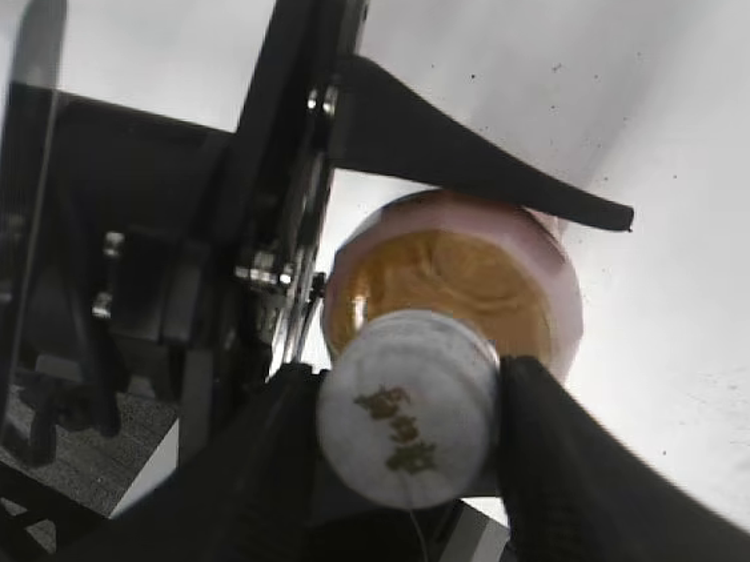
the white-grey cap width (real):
28 millimeters
